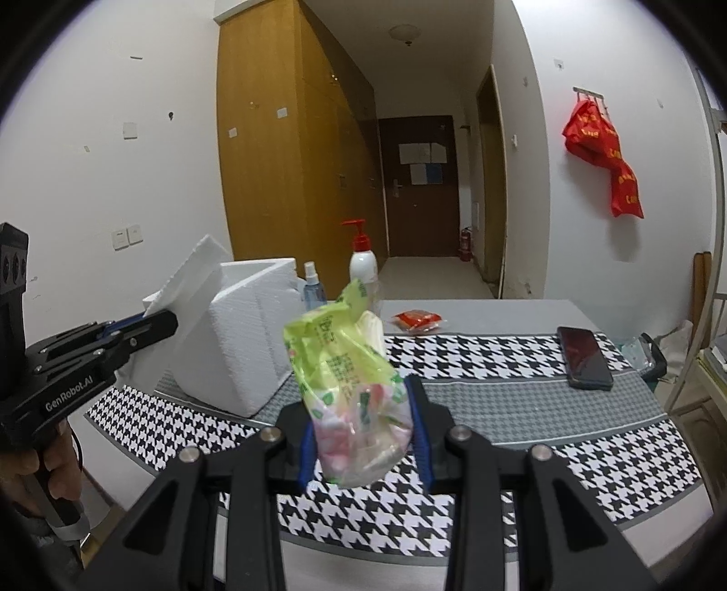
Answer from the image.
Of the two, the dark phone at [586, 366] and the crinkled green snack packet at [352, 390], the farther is the dark phone.
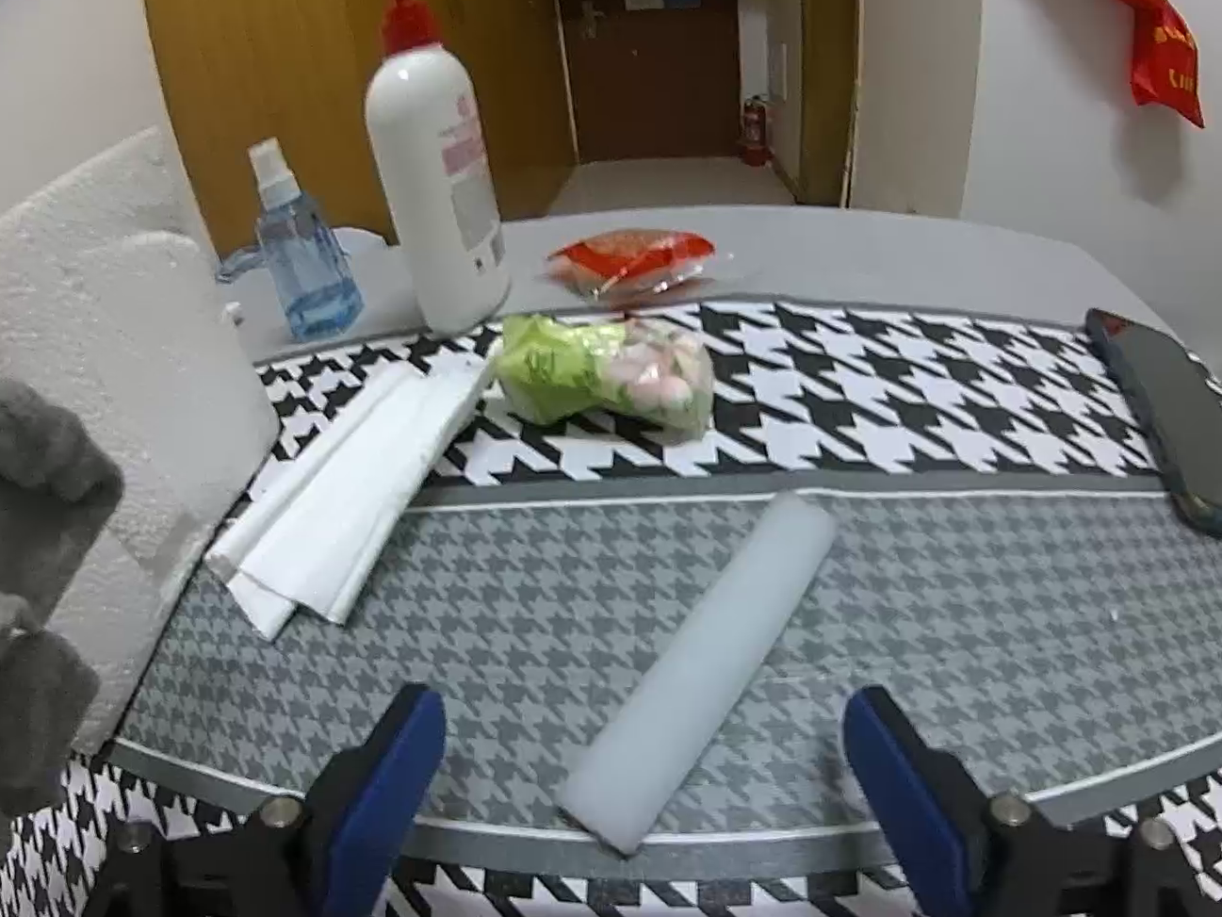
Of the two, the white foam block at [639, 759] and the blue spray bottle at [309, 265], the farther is the blue spray bottle.
